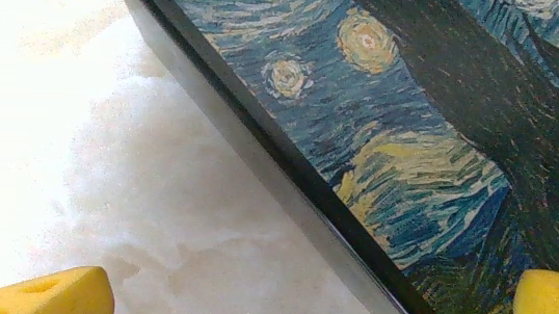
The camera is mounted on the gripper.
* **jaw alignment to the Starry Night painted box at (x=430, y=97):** Right 0.031 m; up 0.035 m
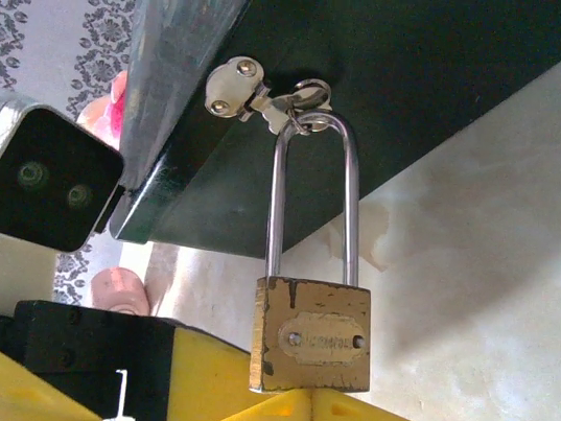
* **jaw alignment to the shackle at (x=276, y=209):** Left 0.008 m; up 0.037 m
